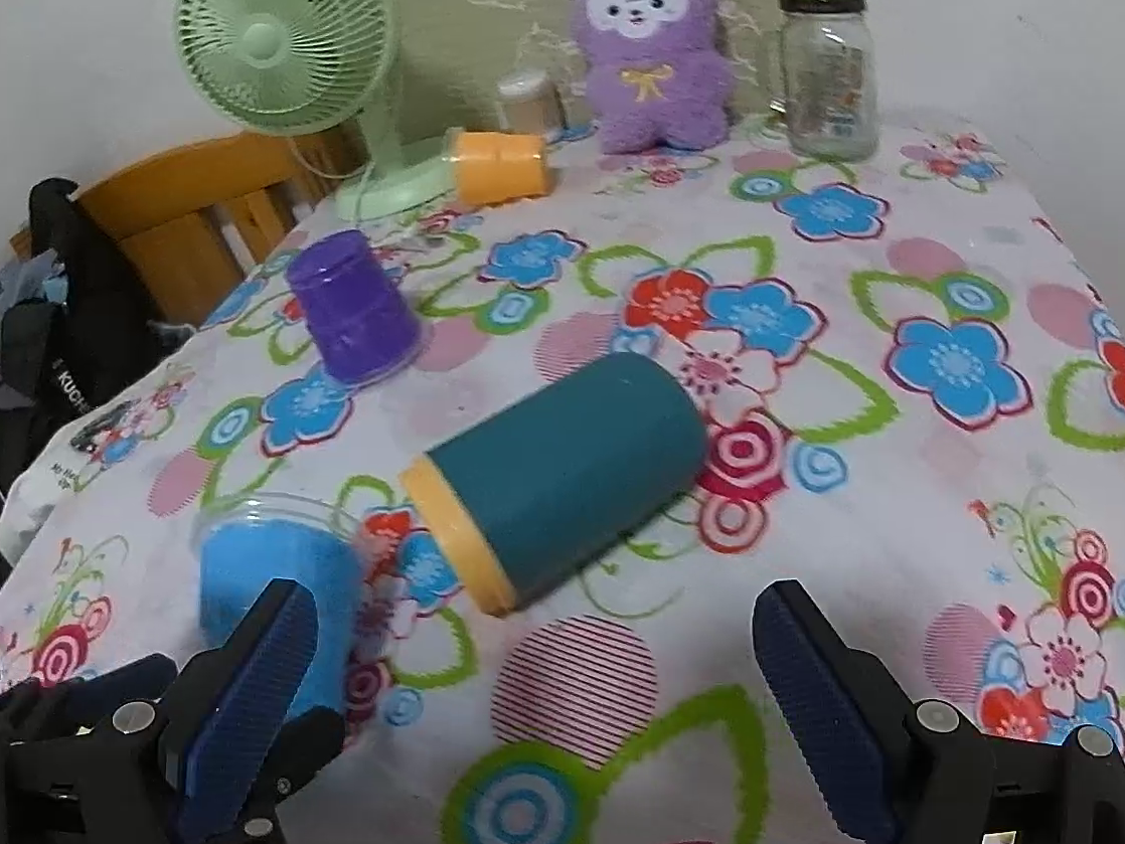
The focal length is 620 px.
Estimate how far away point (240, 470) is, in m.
0.347
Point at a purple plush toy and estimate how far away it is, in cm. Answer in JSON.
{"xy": [641, 2], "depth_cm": 45.0}
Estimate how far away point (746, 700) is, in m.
0.184
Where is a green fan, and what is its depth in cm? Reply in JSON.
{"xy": [284, 11], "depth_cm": 40.1}
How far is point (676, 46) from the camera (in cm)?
45.5
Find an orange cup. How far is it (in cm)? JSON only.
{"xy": [496, 166], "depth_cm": 48.1}
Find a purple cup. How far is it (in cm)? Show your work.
Location: (362, 325)
Edges: (309, 329), (395, 286)
Size in pixels = √((395 − 309)² + (329 − 286)²) = 96 px
Physical size ≈ 5.7 cm
Distance = focal length × physical size ÷ size in pixels = 620 × 5.7 ÷ 96 = 36.8 cm
